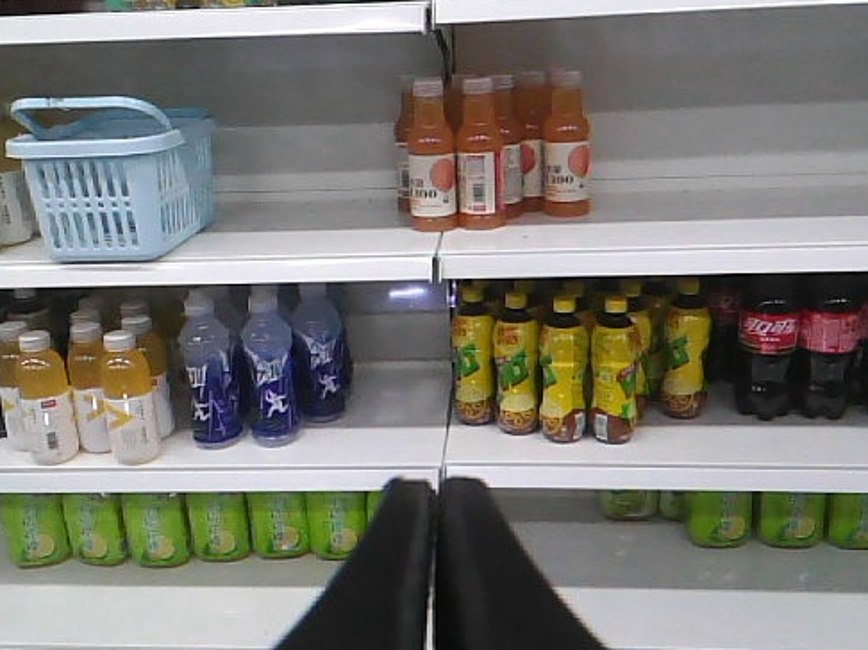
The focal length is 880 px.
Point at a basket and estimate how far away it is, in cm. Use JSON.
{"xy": [122, 188], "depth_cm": 96.7}
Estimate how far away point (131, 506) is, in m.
1.349
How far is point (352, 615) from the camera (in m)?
0.079
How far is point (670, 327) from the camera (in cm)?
123.6
